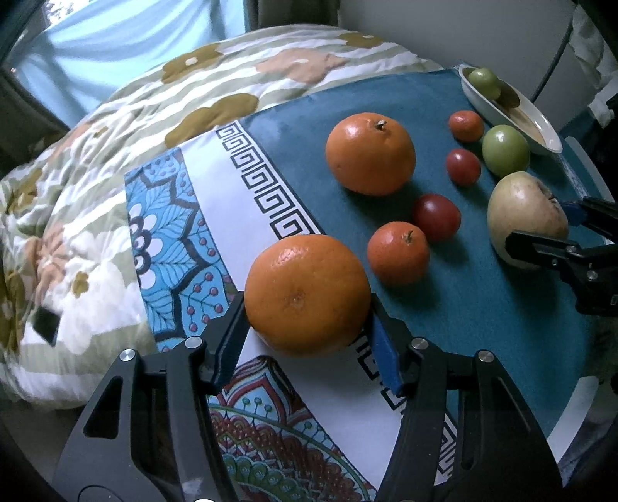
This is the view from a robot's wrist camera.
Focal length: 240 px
the camera and the spot at [264, 348] less than 5 centimetres apart?
a: No
b: Yes
a
the camera and the spot at [460, 115] less than 9.6 centimetres apart?
a: No
b: Yes
a
the camera and the spot at [248, 112] less than 20 centimetres apart?
a: No
b: Yes
a
the camera and the spot at [135, 233] less than 30 centimetres apart?
a: Yes
b: No
a
the camera and the spot at [304, 416] less than 20 centimetres apart?
a: No
b: Yes
b
the camera and the spot at [155, 262] less than 6 centimetres apart?
a: No
b: Yes
a
What is the distance between the spot at [264, 348] and the spot at [460, 115], measured point to point?
a: 12.0 centimetres
b: 26.4 centimetres
b
